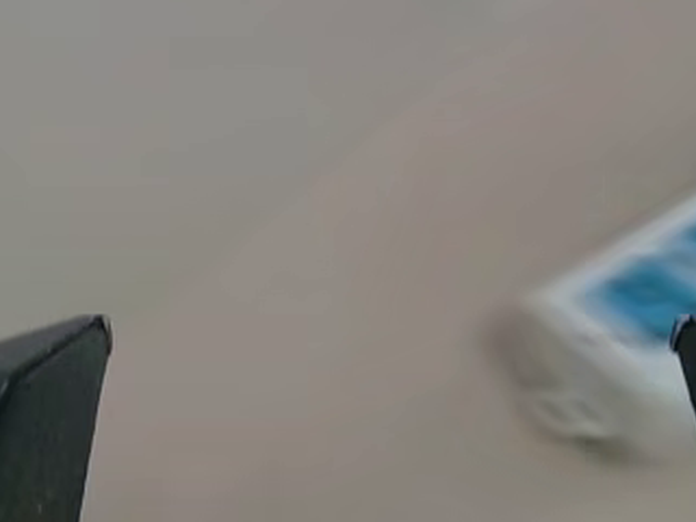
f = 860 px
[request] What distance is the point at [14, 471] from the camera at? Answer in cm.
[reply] ~7.0 cm
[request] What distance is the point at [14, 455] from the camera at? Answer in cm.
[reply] ~7.0 cm
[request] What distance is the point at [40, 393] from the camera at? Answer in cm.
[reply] ~7.7 cm
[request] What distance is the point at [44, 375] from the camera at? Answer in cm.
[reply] ~7.9 cm
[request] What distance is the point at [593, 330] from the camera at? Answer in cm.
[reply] ~28.7 cm
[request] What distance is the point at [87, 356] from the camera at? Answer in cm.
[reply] ~9.3 cm
